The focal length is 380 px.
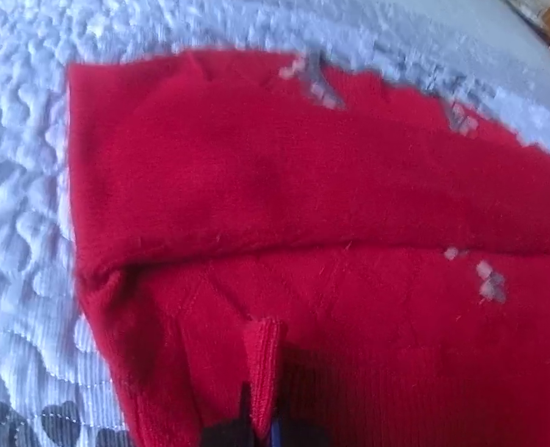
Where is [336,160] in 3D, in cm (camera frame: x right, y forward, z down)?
(3.7, 22.0, -3.8)

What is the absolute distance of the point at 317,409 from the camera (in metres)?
0.131

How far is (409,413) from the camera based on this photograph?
0.452 ft

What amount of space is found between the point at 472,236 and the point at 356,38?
0.274 metres

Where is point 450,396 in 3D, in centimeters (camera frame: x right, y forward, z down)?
(8.4, 14.8, 7.7)

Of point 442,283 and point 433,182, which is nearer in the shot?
point 442,283

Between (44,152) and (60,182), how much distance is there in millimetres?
27

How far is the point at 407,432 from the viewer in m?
0.131

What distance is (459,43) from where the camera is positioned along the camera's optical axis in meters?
0.509

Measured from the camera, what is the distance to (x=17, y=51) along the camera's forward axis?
0.217m

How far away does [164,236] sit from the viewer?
0.154m

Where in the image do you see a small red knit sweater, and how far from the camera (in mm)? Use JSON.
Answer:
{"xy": [322, 199], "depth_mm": 197}

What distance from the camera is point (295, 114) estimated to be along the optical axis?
239mm

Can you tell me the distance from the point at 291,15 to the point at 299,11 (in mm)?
22

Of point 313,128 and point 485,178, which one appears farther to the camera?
point 485,178

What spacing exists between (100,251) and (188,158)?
67 mm

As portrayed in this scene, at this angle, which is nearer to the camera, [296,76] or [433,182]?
[433,182]

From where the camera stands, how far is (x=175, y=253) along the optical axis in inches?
6.02
